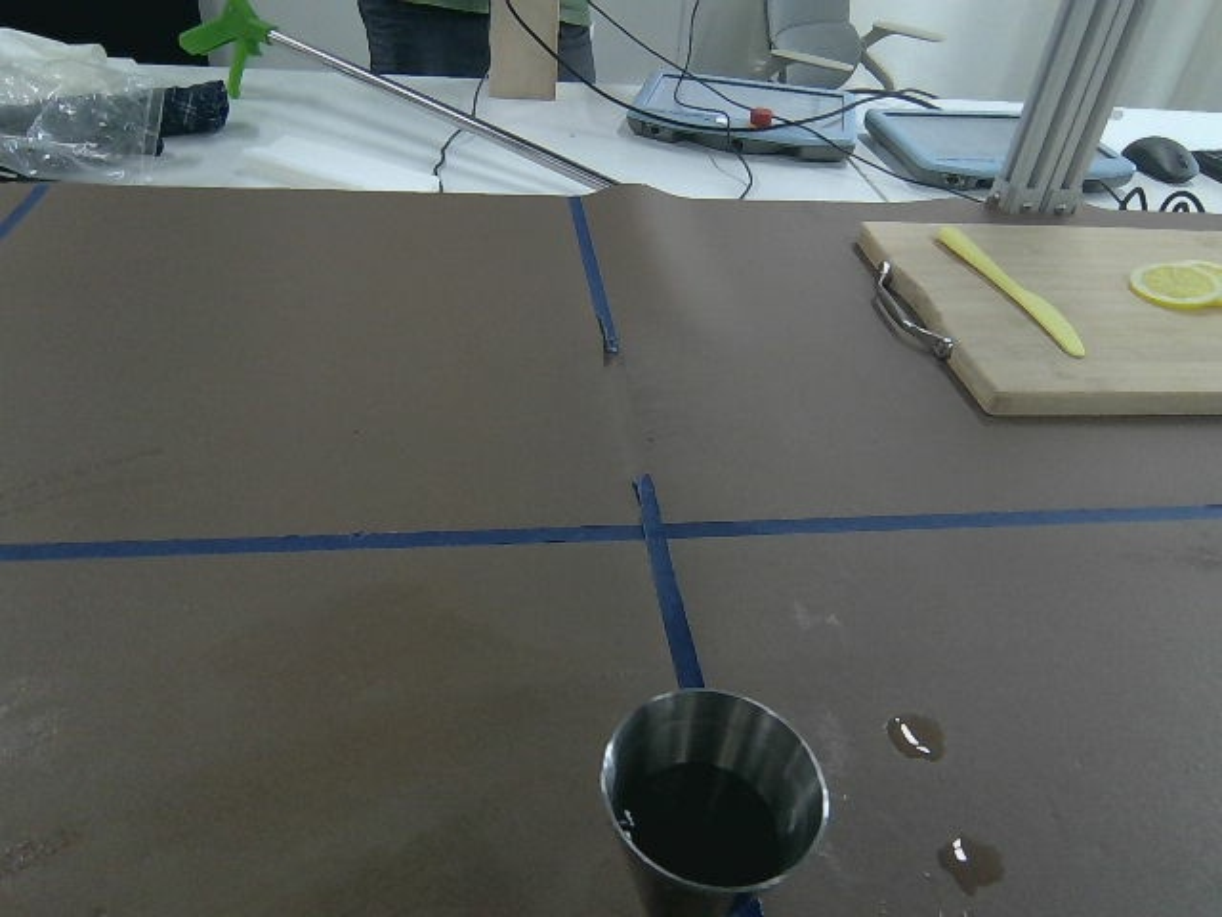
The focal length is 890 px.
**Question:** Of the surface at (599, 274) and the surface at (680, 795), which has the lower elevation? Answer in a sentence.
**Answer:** It's the surface at (599, 274).

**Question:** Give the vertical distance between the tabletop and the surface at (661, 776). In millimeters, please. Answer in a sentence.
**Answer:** It's 95 mm up.

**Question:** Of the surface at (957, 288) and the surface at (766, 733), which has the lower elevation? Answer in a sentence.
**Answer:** The surface at (957, 288) is lower.

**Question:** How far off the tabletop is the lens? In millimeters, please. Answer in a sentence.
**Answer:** The camera is at 284 mm.

